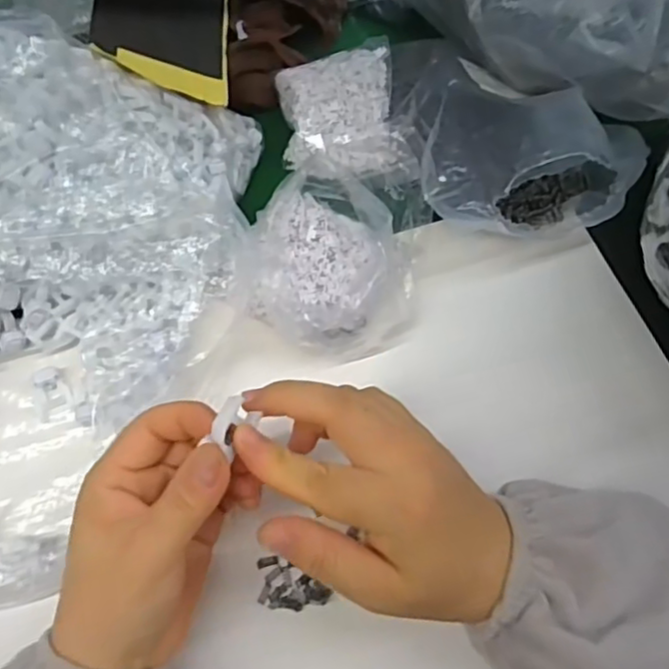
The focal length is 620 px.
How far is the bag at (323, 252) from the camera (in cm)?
40.3
